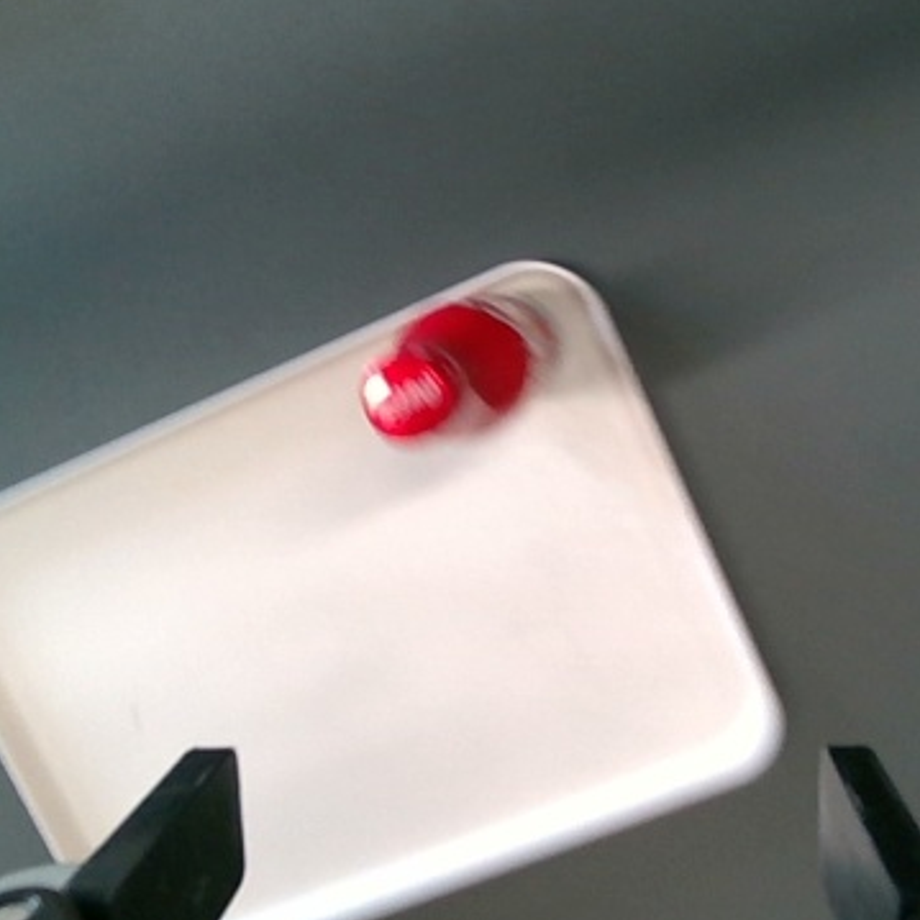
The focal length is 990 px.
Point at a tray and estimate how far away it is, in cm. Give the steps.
Location: (393, 657)
Edge pixels: (17, 791), (688, 495)
Size in the image = √((688 - 17)² + (791 - 495)²) = 733 px
Physical size ≈ 38.5 cm
Distance = focal length × physical size / size in the image = 990 × 38.5 / 733 = 52.0 cm
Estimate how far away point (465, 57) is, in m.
0.457
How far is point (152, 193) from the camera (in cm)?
47.5
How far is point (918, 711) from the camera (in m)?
0.479
